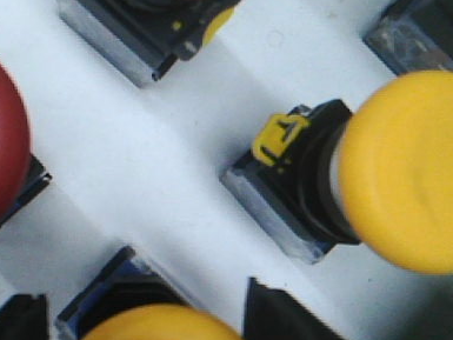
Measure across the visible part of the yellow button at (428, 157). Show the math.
Real size ≈ 3.7 cm
Edges: (428, 72), (428, 272)
Size in pixels = 272 - 72 = 200 px
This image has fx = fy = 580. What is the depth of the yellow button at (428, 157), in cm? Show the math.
Depth = focal length · real size / size in pixels = 580 · 3.7 / 200 = 10.7 cm
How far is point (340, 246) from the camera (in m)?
0.184
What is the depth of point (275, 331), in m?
0.110
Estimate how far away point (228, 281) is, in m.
0.177
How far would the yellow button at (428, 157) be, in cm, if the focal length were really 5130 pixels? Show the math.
Depth = focal length · real size / size in pixels = 5130 · 3.7 / 200 = 94.9 cm
